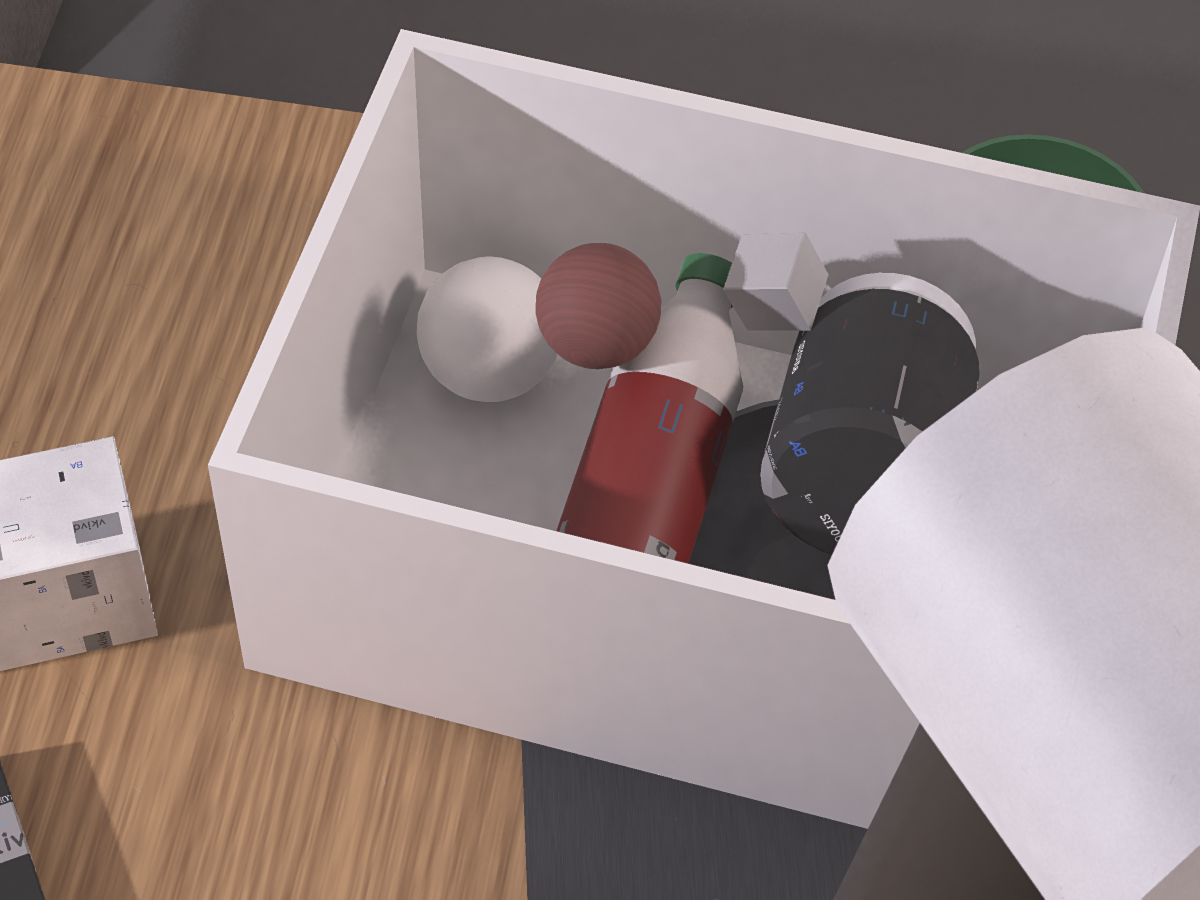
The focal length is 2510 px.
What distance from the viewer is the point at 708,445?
1134 mm

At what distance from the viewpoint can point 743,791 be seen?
1.149m

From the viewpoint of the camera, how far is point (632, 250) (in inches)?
49.61

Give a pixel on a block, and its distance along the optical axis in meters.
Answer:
(776,282), 1.132 meters

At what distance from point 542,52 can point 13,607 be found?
1.404m

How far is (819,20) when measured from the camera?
248.5cm

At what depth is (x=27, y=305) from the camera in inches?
51.34

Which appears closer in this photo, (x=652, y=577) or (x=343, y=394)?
(x=652, y=577)

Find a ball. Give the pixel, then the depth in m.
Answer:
(484,330), 1.217 m

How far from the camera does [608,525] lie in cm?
110.5

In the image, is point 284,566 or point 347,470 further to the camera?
point 347,470

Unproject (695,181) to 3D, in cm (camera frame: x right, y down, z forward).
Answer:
(4.6, -12.9, 120.5)

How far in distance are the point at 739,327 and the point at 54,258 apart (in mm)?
362

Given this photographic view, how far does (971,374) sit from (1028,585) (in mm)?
653

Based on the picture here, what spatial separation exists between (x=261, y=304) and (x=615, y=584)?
13.99 inches

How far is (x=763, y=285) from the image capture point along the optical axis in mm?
1134

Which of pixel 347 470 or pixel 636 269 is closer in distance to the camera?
pixel 636 269

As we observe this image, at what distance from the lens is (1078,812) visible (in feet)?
1.604

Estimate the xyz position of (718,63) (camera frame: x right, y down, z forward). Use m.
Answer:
(0.115, -0.377, 2.449)
